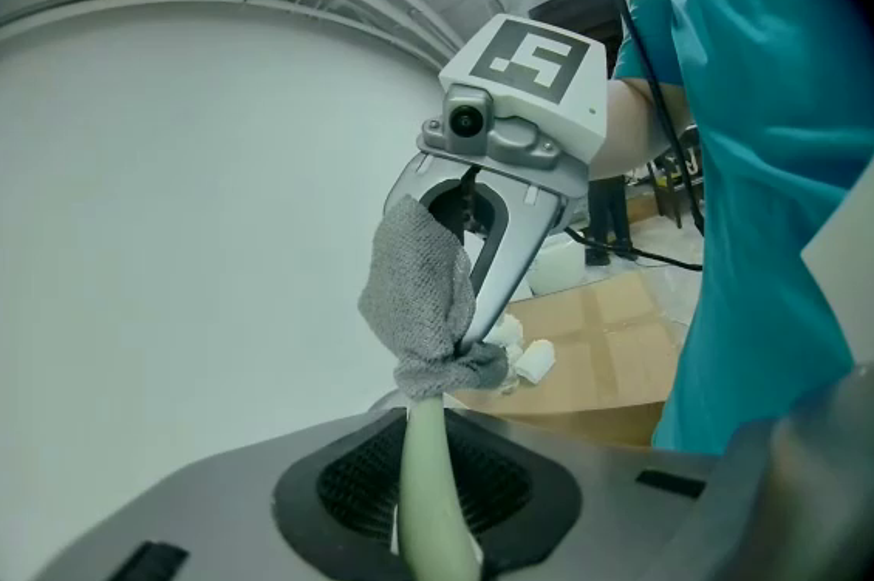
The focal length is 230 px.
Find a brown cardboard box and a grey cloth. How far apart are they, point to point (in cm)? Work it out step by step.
Brown cardboard box: pixel (605, 390), depth ≈ 46.6 cm
Grey cloth: pixel (419, 298), depth ≈ 10.3 cm
Offset across the image ≈ 52.1 cm
Depth offset = 46.6 - 10.3 = 36.3 cm
Straight-line distance = √(offset across the image² + depth offset²) = √(52.1² + 36.3²) = 63.5 cm
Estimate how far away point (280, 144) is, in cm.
61.7
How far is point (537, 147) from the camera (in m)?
0.106
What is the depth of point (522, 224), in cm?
11.1
